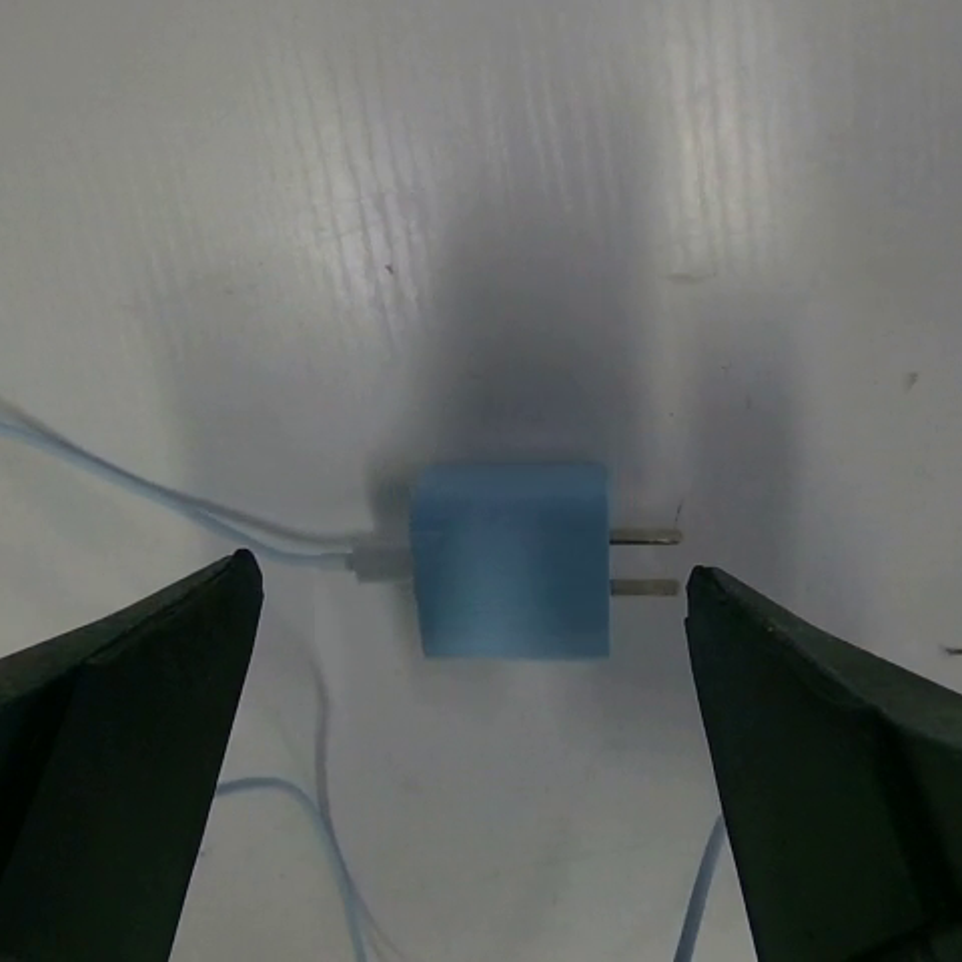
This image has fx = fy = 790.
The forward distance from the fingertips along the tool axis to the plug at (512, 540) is 0.6 inches.
